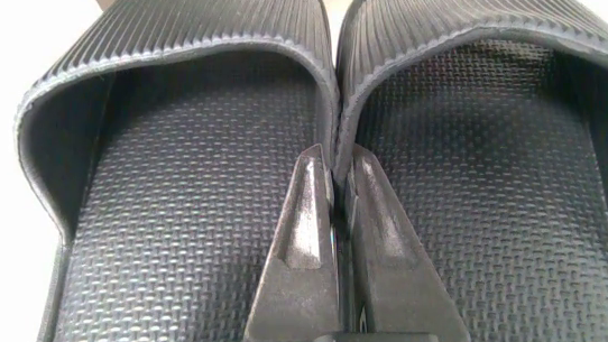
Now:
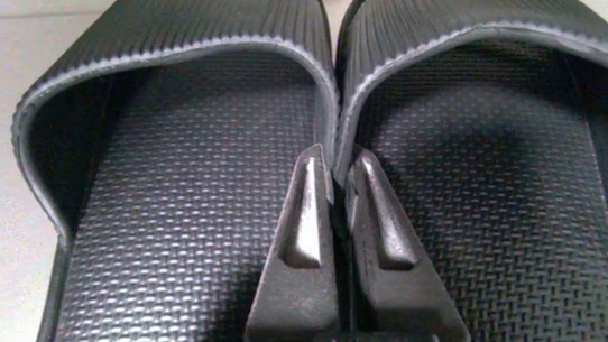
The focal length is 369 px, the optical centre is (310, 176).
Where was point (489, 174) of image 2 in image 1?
moved
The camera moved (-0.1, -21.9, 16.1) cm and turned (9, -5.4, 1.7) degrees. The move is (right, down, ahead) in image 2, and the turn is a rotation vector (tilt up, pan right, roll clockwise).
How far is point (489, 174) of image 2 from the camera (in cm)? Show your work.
Match in image 1: it moved, so can't triangulate
Depth by eye ≈ 13.0 cm
